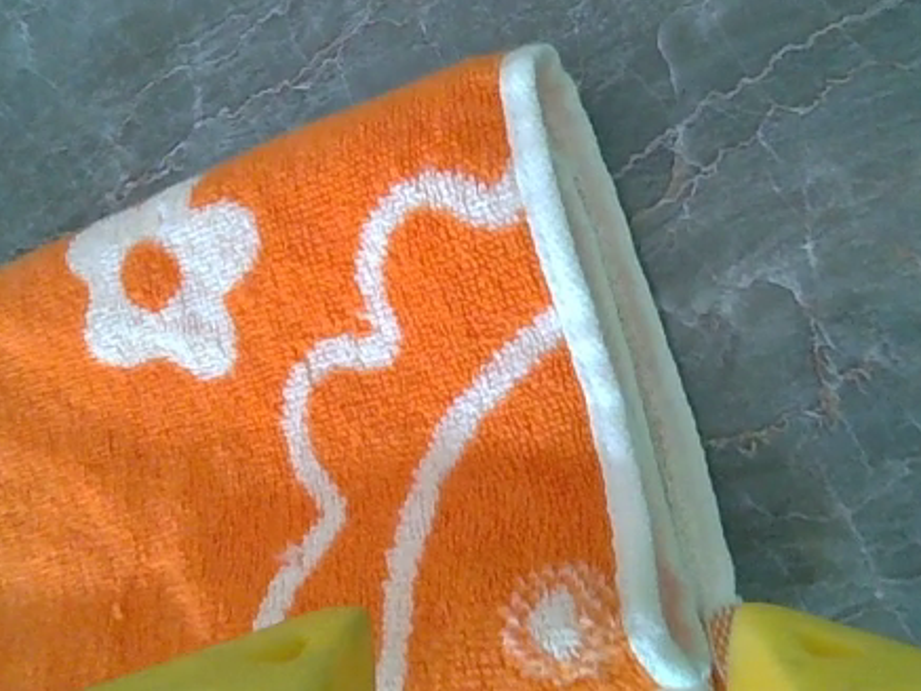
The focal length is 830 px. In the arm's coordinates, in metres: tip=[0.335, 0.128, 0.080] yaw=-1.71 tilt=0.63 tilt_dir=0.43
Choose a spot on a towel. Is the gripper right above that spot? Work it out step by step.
Towel: pixel (355, 371)
Going straight down, the gripper lands at: (634, 577)
Offset right in the image ~ -0.057 m
Offset up in the image ~ 0.032 m
Image right, in the arm's axes = (cos(yaw), sin(yaw)) = (cos(-1.71), sin(-1.71)) = (-0.139, -0.990)
Image up, in the arm's axes = (-sin(yaw), cos(yaw)) = (0.990, -0.139)
Move = offset right * image right + offset up * image up = -0.057 * (-0.139, -0.990) + 0.032 * (0.990, -0.139) = (0.040, 0.052) m
Goal = tip + move = (0.335, 0.128) + (0.040, 0.052) = (0.375, 0.180) m
Distance to move = sqrt(0.040**2 + 0.052**2) = 0.066 m
Lined up (within 0.02 m)? 0.066 >= 0.02, so no
